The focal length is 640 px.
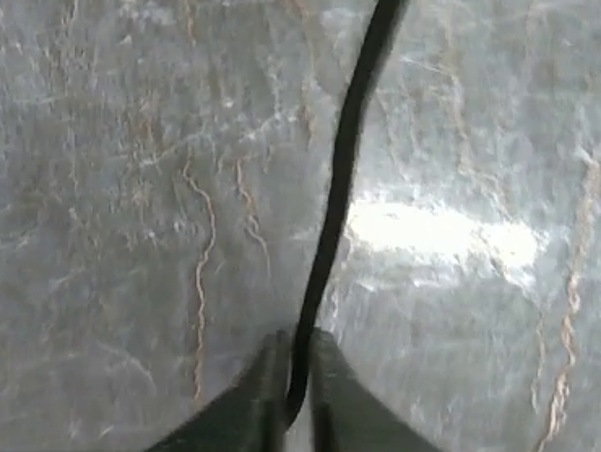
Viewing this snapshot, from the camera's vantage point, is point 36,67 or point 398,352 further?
point 398,352

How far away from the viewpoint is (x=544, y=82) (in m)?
0.14

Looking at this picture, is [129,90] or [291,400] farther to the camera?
[291,400]

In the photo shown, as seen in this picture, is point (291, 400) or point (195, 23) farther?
point (291, 400)

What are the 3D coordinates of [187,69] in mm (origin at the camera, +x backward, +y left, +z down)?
(-136, 24, -33)

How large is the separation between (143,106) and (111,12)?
0.02 meters

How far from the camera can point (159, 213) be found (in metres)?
0.14

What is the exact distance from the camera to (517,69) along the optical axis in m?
0.14

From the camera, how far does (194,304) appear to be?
149 millimetres

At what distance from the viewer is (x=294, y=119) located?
14.0 centimetres

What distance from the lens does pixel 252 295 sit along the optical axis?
14.9 cm

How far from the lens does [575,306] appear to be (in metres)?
0.16

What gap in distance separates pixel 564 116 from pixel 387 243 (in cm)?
4.9

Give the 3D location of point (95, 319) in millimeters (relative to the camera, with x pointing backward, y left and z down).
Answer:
(-148, 48, 22)

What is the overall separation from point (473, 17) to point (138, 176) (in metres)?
0.08

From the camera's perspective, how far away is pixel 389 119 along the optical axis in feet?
0.46

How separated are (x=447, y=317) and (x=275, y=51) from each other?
0.07 meters
